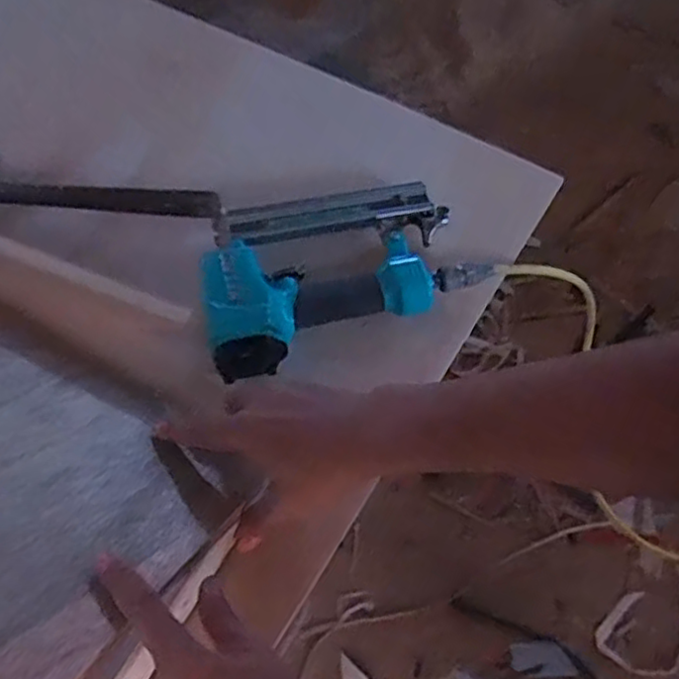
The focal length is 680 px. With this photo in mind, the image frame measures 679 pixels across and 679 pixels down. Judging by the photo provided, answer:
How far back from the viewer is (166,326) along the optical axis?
1.901 ft

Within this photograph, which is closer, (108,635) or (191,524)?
(108,635)

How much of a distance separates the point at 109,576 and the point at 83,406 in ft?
0.56

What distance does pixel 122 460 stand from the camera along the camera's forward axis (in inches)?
19.37

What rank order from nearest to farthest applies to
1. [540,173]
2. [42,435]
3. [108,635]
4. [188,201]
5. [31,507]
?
[108,635]
[31,507]
[42,435]
[188,201]
[540,173]

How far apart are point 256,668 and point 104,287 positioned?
34.5 cm

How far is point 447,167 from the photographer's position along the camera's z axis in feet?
2.47

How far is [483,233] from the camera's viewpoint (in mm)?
788

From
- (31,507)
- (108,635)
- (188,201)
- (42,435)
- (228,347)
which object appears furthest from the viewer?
(188,201)

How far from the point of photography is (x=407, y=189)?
64.0cm

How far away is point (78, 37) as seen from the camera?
75.8 cm

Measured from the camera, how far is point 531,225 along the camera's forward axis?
2.461 ft

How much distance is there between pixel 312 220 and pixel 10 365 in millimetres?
281

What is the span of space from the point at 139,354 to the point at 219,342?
8.0cm

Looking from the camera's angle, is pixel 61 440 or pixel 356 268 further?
pixel 356 268

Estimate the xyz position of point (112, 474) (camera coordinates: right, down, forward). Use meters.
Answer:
(-0.160, 0.095, 0.480)

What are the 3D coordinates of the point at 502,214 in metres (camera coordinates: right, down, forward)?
(0.181, -0.139, 0.757)

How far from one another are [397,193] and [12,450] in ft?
1.28

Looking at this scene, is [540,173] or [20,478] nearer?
[20,478]

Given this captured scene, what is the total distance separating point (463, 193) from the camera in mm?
764

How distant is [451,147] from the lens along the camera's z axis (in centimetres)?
72.7

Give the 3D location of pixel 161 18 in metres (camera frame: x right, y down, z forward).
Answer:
(-0.202, -0.365, 0.776)
